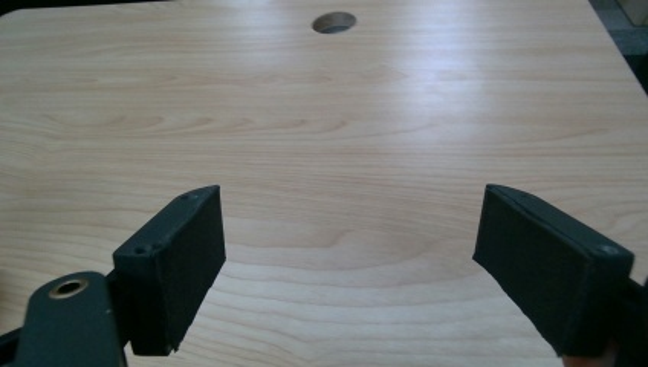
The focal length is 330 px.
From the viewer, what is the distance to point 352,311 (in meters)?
0.174

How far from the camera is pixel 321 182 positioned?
0.753 ft

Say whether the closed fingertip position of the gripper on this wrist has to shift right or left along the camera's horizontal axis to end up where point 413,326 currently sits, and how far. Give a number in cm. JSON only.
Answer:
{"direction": "right", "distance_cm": 3.6}

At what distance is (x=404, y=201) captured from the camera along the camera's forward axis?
0.693 ft

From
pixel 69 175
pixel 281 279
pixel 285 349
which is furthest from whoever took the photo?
pixel 69 175

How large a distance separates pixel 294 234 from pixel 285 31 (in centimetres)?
25.8

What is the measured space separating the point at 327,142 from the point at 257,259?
10.2 cm

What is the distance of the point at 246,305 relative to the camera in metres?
0.183

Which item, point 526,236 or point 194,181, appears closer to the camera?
point 526,236

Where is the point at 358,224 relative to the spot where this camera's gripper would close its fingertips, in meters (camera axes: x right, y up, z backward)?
(0.013, -0.019, -0.093)

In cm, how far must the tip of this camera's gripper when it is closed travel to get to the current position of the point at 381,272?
8.7

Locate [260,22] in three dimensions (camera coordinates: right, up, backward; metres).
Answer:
(-0.074, 0.189, -0.389)

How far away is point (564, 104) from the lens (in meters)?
0.243

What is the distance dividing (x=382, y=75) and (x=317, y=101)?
64mm

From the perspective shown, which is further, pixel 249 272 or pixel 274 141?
pixel 274 141

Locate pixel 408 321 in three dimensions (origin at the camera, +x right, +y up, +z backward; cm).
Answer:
(4.3, -7.0, -16.7)

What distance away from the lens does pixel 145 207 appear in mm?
237

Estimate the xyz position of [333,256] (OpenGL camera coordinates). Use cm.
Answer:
(0.6, -4.3, -19.5)

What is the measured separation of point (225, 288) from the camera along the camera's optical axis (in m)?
0.191

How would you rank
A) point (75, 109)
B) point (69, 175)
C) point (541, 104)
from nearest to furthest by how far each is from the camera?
1. point (541, 104)
2. point (69, 175)
3. point (75, 109)

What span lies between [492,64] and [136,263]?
12.14 inches

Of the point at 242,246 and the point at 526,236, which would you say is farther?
the point at 242,246

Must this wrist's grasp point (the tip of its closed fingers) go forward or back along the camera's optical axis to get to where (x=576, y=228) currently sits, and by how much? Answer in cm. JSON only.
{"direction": "back", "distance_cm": 4.4}

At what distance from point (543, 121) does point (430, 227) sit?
12.3cm

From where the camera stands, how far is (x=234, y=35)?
378 mm

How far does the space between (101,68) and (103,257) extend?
0.861ft

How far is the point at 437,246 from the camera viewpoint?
0.190 m
